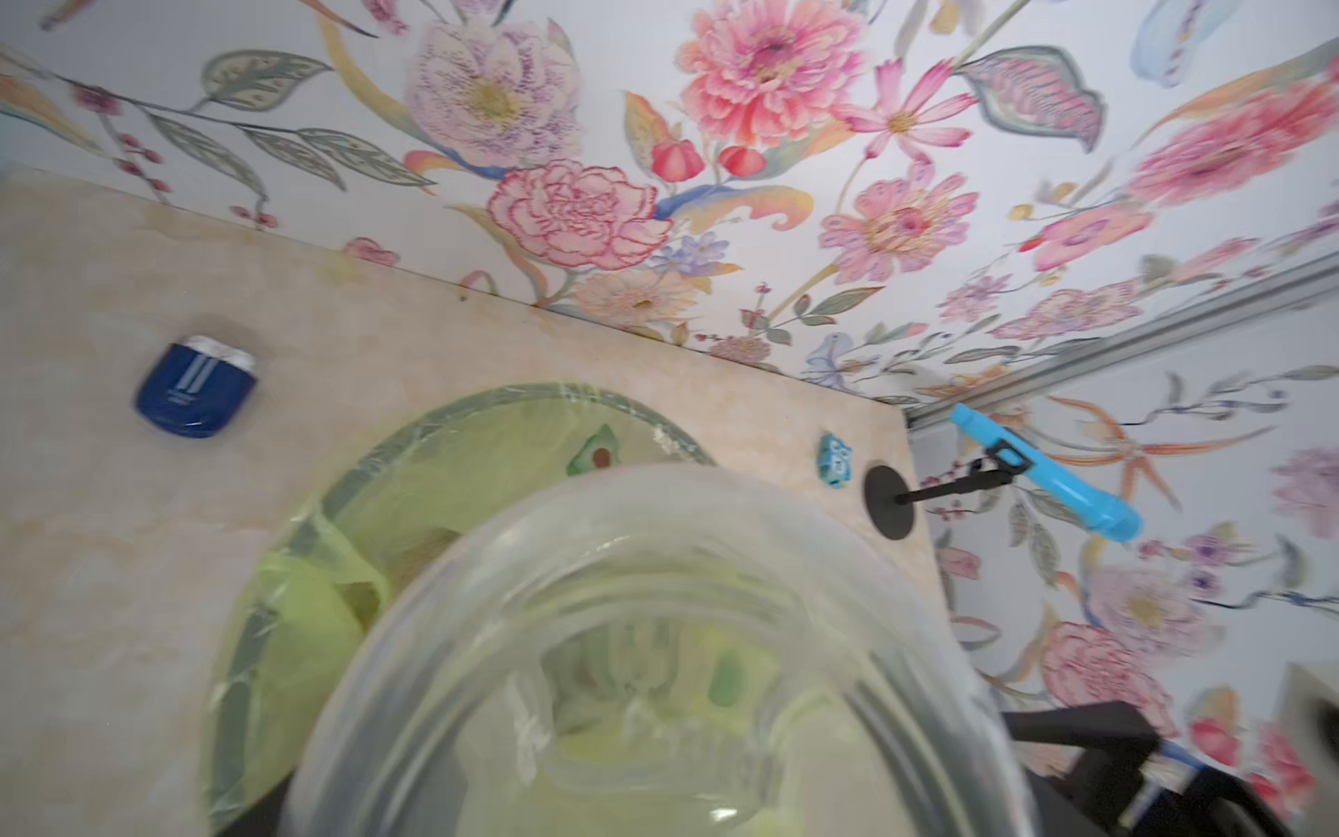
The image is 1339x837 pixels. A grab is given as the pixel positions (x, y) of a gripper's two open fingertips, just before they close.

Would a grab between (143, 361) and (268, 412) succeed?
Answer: Yes

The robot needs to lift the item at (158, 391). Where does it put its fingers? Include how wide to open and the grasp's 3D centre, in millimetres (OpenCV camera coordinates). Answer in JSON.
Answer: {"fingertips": [[141, 373], [260, 411]], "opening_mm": 75, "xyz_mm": [-357, -11, 363]}

